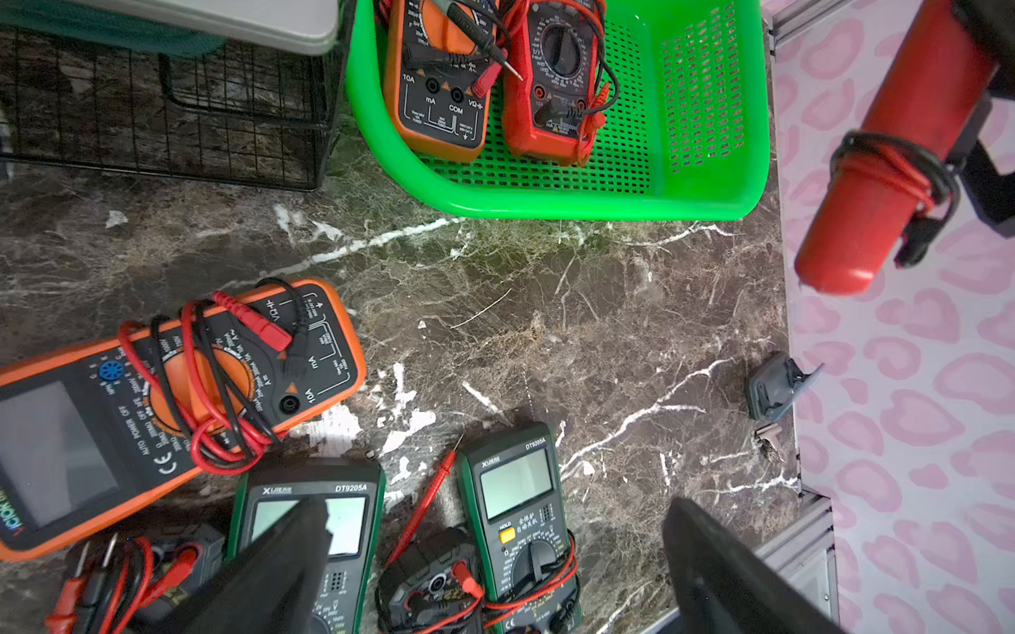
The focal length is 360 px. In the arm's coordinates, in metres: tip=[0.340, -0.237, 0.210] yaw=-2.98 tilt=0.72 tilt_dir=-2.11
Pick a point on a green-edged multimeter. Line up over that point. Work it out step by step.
Green-edged multimeter: pixel (340, 481)
Spot straight below the gripper: (367, 403)
Offset right in the picture ~ -0.020 m
Offset up in the picture ~ -0.041 m
Picture right, in the arm's axes = (cos(yaw), sin(yaw)) = (cos(-2.98), sin(-2.98)) = (-0.987, -0.161)
Picture up, in the arm's axes = (-sin(yaw), cos(yaw)) = (0.161, -0.987)
Move = offset right * picture right + offset up * picture up = -0.020 * (-0.987, -0.161) + (-0.041) * (0.161, -0.987) = (0.013, 0.044) m
New position = tip + move = (0.340, -0.237) + (0.013, 0.044) = (0.353, -0.193) m
Length of the move = sqrt(0.013**2 + 0.044**2) = 0.046 m
Lined up before the move (within 0.02 m)? 0.046 >= 0.02, so no
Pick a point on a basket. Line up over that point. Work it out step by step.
Basket: pixel (678, 164)
Spot straight below the gripper: (367, 403)
Offset right in the picture ~ 0.312 m
Offset up in the picture ~ 0.221 m
Picture right, in the arm's axes = (cos(yaw), sin(yaw)) = (cos(-2.98), sin(-2.98)) = (-0.987, -0.161)
Picture up, in the arm's axes = (-sin(yaw), cos(yaw)) = (0.161, -0.987)
Move = offset right * picture right + offset up * picture up = 0.312 * (-0.987, -0.161) + 0.221 * (0.161, -0.987) = (-0.272, -0.268) m
New position = tip + move = (0.340, -0.237) + (-0.272, -0.268) = (0.068, -0.505) m
Length of the move = sqrt((-0.272)**2 + (-0.268)**2) = 0.382 m
Lined up before the move (within 0.02 m)? 0.382 >= 0.02, so no
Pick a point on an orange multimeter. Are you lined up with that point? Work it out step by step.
Orange multimeter: pixel (93, 443)
Spot straight below the gripper: (367, 403)
Offset right in the picture ~ -0.131 m
Offset up in the picture ~ -0.001 m
Picture right, in the arm's axes = (cos(yaw), sin(yaw)) = (cos(-2.98), sin(-2.98)) = (-0.987, -0.161)
Picture up, in the arm's axes = (-sin(yaw), cos(yaw)) = (0.161, -0.987)
Move = offset right * picture right + offset up * picture up = -0.131 * (-0.987, -0.161) + (-0.001) * (0.161, -0.987) = (0.129, 0.022) m
New position = tip + move = (0.340, -0.237) + (0.129, 0.022) = (0.469, -0.215) m
Length of the move = sqrt(0.129**2 + 0.022**2) = 0.131 m
Lined up (within 0.02 m)? 0.131 >= 0.02, so no
